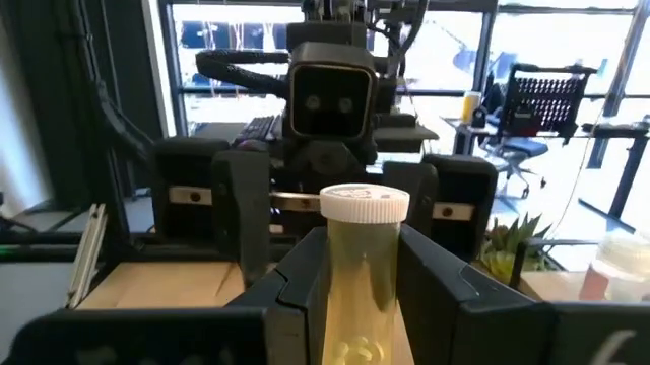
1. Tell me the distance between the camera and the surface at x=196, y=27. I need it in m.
3.15 m
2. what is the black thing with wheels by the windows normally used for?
sitting on
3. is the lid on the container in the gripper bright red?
no, it's white
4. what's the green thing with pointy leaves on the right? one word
plant
